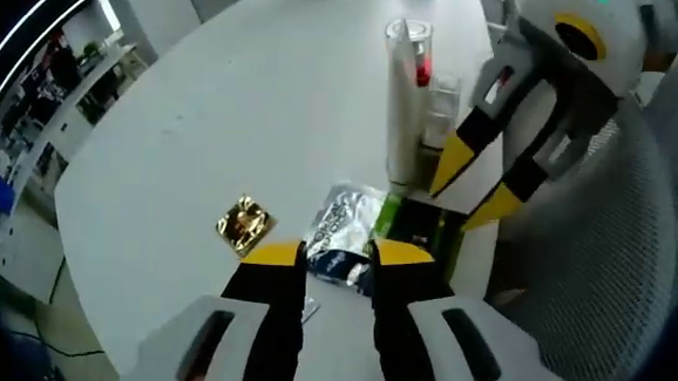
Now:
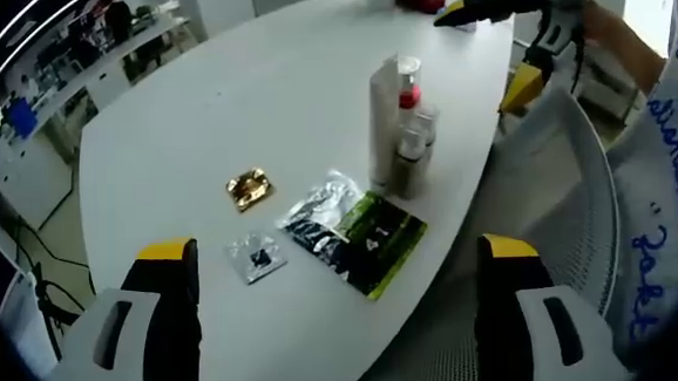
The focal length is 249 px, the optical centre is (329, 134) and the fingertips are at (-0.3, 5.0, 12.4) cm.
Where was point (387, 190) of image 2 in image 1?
[410, 189]
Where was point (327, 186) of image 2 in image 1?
[338, 200]
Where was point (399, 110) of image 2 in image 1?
[418, 89]
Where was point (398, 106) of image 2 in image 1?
[416, 83]
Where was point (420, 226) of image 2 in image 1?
[460, 220]
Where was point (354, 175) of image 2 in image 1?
[365, 178]
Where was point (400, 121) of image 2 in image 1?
[423, 102]
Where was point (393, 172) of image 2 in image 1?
[418, 167]
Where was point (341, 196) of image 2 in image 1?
[359, 208]
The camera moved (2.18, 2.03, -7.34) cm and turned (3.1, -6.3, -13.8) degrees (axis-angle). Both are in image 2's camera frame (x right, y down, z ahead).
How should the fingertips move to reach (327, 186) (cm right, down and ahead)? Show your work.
Match in image 1: (338, 200)
Lens distortion: small
With the camera's turn undone = (338, 200) rotated by (-3.1, 6.3, 13.8) degrees = (348, 219)
Shift in y = 219 - 186 = 33 px
Pixels from centre = 219 - 134 = 85 px
Depth = (focal length * move down - pixels from centre * move ahead) / shift = (249 * 2.03 - 85 * (-7.34)) / 33 = (505.47 - (-623.9)) / 33 = 1129.37 / 33 = 34.2 cm
Right of the camera: about -0.2 cm
Down from the camera: about 7.3 cm
Offset = (right, down, depth) - fingertips = (-0.2, 7.3, 34.2) - (-0.3, 5.0, 12.4) = (0.1, 2.3, 21.8) cm
Between the fingers? no
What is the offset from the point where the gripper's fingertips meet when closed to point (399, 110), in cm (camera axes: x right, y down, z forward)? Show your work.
Match in image 1: (418, 89)
Lens distortion: small
With the camera's turn undone = (418, 89) rotated by (-3.1, 6.3, 13.8) degrees = (456, 128)
Shift in x = 456 - 399 = 57 px
Pixels from centre = 456 - 329 = 127 px
Depth = (focal length * move right - pixels from centre * move ahead) / shift = (249 * 2.18 - 127 * (-7.34)) / 57 = (542.82 - (-932.18)) / 57 = 1475 / 57 = 25.9 cm
Right of the camera: about 7.6 cm
Down from the camera: about -2.6 cm
Offset = (right, down, depth) - fingertips = (7.6, -2.6, 25.9) - (-0.3, 5.0, 12.4) = (7.9, -7.6, 13.5) cm
Between the fingers? no
